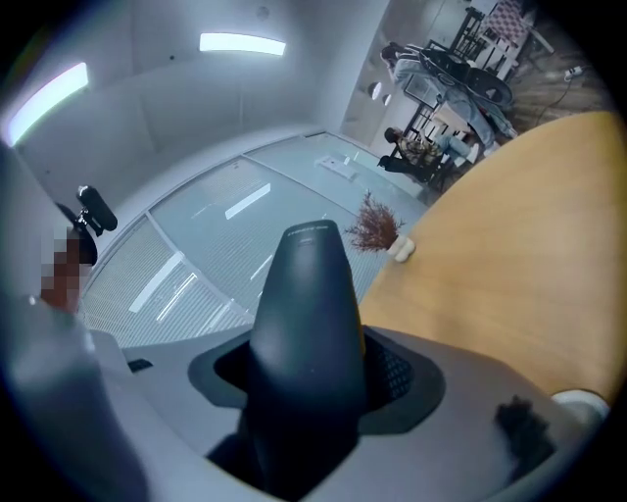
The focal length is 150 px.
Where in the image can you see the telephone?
(308,325)

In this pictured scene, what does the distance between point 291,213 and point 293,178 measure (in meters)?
0.45

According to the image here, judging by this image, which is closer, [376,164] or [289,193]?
[289,193]

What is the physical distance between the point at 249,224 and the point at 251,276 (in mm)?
366

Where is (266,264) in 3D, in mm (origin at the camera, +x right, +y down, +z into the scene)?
(-278, 79, 820)

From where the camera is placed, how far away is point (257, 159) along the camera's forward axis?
1.34 metres

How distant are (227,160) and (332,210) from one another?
3.878 feet

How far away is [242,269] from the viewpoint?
76.9cm

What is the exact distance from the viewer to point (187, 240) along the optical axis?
75.5cm

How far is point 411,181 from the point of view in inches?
83.53

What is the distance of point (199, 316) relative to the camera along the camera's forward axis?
0.58 metres

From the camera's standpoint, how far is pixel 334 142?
2.09m

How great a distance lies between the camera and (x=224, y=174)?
3.700 feet

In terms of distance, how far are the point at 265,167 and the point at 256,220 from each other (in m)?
0.70

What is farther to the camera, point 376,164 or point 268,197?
point 376,164

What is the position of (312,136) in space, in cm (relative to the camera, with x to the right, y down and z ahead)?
(-5.7, -182.6, 203.0)

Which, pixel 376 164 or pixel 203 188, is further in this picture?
pixel 376 164

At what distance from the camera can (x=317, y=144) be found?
1875 mm
